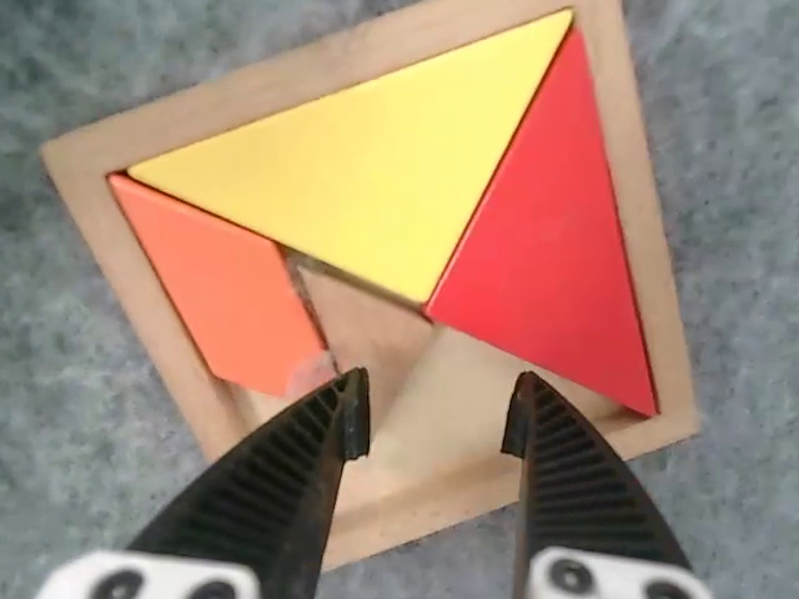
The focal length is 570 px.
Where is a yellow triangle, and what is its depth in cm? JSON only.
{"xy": [365, 177], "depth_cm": 12.6}
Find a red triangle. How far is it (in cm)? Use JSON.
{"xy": [537, 283], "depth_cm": 13.9}
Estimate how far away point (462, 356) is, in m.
0.153
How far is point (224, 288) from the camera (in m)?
0.133
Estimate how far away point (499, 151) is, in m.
0.128
